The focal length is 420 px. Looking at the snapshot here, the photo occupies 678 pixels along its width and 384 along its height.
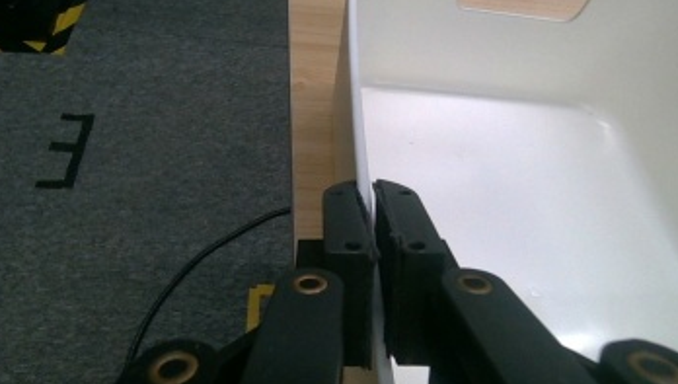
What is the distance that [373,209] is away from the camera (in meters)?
0.098

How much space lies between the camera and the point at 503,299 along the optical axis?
6.6cm

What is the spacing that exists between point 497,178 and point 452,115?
0.046 metres

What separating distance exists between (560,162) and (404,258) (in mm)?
210

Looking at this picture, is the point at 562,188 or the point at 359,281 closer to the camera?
the point at 359,281

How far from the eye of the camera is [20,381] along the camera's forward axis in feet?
2.163

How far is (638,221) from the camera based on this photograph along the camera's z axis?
0.232m

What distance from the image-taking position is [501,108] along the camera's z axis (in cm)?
26.3

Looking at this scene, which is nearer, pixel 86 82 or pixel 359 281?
pixel 359 281

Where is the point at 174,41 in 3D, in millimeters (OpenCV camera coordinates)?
(-436, -397, 1099)

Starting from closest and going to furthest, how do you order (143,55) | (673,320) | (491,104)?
(673,320)
(491,104)
(143,55)

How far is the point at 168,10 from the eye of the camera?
3.791 feet

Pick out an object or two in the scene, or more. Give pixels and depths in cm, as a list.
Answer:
- white bin (534, 164): 24.4 cm

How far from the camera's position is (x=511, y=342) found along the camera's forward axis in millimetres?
57

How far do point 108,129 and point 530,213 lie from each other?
0.943 meters

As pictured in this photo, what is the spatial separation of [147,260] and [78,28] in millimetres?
685

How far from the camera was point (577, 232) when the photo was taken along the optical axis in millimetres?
224

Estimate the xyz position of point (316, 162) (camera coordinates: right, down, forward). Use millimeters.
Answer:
(-12, -15, 222)
